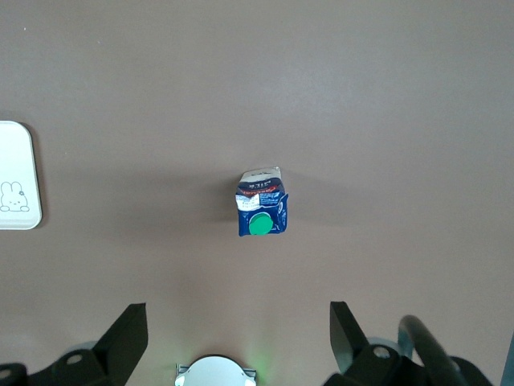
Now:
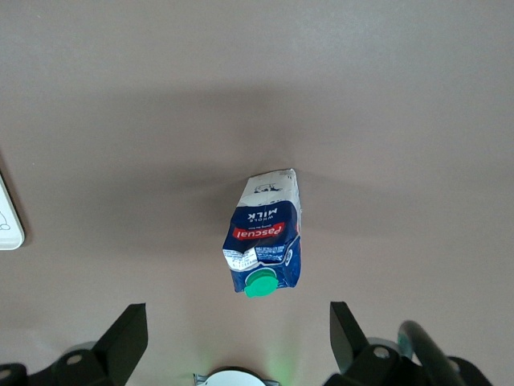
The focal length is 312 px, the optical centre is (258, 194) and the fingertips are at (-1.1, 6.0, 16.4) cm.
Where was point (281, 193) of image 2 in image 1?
[272, 174]
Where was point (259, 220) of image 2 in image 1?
[258, 187]
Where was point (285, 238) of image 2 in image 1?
[279, 191]
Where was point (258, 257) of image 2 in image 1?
[260, 202]
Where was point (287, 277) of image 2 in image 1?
[278, 222]
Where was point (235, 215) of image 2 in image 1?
[239, 185]
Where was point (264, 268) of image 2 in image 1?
[263, 212]
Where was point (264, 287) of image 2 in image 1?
[263, 225]
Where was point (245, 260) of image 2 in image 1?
[251, 202]
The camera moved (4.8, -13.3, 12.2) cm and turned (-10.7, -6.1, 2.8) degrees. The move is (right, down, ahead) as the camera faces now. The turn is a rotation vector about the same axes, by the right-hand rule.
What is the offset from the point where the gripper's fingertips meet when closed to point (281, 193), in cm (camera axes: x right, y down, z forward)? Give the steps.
In image 1: (272, 174)
Lens distortion: small
With the camera's turn undone = (272, 174) rotated by (10.7, 6.1, -2.8) degrees = (304, 112)
Shift in y = 112 - 193 = -81 px
Pixels from centre = 112 - 194 = -82 px
Depth = (focal length * move down - pixels from centre * move ahead) / shift = (312 * (-13.3) - (-82) * 12.2) / (-81) = (-4149.6 - (-1000.4)) / (-81) = -3149.2 / (-81) = 38.9 cm
Right of the camera = (x - centre x) * depth / focal length = (281 - 258) * 38.9 / 312 = 2.9 cm
Down from the camera = (y - centre y) * depth / focal length = (193 - 194) * 38.9 / 312 = -0.1 cm
Offset = (right, down, depth) - fingertips = (2.9, -0.1, 38.9) - (-1.1, 6.0, 16.4) = (4.0, -6.1, 22.5) cm
If I closed now, would that point be between the fingertips? no
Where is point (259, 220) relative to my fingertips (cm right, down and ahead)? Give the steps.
In image 1: (258, 187)
Lens distortion: small
With the camera's turn undone = (258, 187) rotated by (10.7, 6.1, -2.8) degrees = (290, 127)
Shift in y = 127 - 220 = -93 px
Pixels from centre = 127 - 194 = -67 px
Depth = (focal length * move down - pixels from centre * move ahead) / shift = (312 * (-13.3) - (-67) * 12.2) / (-93) = (-4149.6 - (-817.4)) / (-93) = -3332.2 / (-93) = 35.8 cm
Right of the camera = (x - centre x) * depth / focal length = (259 - 258) * 35.8 / 312 = 0.1 cm
Down from the camera = (y - centre y) * depth / focal length = (220 - 194) * 35.8 / 312 = 3.0 cm
Offset = (right, down, depth) - fingertips = (0.1, 3.0, 35.8) - (-1.1, 6.0, 16.4) = (1.2, -3.0, 19.4) cm
If I closed now, would that point be between the fingertips? no
